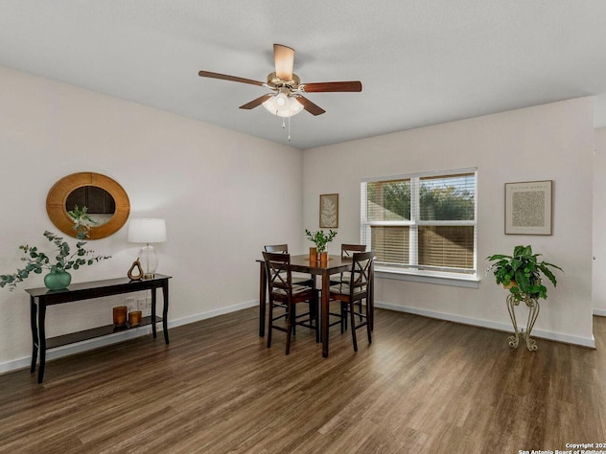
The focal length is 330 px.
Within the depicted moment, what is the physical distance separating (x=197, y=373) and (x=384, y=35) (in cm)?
309

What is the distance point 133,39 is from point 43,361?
2651mm

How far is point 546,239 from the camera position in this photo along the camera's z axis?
3.72 metres

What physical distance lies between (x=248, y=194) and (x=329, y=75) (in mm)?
2517

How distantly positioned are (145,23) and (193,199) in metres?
2.35

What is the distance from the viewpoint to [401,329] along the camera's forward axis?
13.3 ft

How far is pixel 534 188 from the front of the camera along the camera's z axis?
12.3 ft

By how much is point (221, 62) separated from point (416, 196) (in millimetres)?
3209

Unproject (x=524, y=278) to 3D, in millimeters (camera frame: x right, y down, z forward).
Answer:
(2201, 511, 3304)

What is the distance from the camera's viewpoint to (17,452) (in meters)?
1.91

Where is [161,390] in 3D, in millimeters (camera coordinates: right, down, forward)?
(-1109, 1282, 2610)

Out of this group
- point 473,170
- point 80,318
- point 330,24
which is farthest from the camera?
point 473,170

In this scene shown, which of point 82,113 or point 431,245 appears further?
point 431,245

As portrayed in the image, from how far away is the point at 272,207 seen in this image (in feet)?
18.0

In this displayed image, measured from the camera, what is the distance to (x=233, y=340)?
3.70 meters

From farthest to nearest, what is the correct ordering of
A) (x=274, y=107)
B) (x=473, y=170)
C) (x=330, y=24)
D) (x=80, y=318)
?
(x=473, y=170)
(x=80, y=318)
(x=274, y=107)
(x=330, y=24)

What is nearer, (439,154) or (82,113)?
(82,113)

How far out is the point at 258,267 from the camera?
17.1 feet

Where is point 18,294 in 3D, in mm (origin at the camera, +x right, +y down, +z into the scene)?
(-2548, 607, 2988)

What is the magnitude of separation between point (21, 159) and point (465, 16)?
148 inches

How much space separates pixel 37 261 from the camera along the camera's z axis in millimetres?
2903

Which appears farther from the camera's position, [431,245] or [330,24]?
[431,245]

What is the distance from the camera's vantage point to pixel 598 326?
4.16 m
